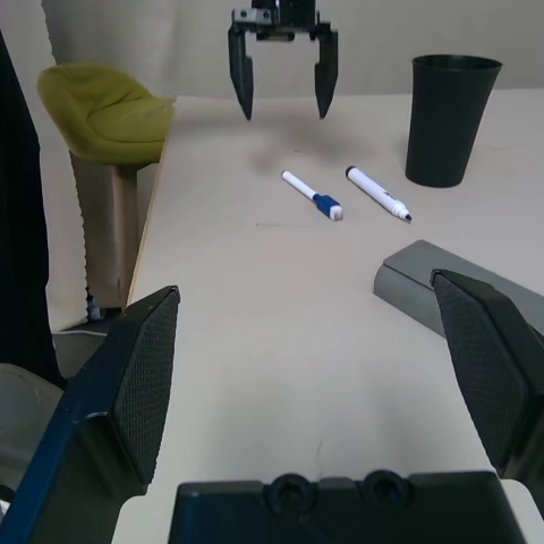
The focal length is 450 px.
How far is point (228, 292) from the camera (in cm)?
33.1
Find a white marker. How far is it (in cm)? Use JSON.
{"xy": [355, 175], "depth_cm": 48.0}
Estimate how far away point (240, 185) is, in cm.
48.6
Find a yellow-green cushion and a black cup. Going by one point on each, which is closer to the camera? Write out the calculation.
Yellow-green cushion: at (111, 121), depth ≈ 92.4 cm
Black cup: at (453, 84), depth ≈ 40.5 cm
Compare the depths: 40.5 < 92.4
Answer: black cup
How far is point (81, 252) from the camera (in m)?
1.247
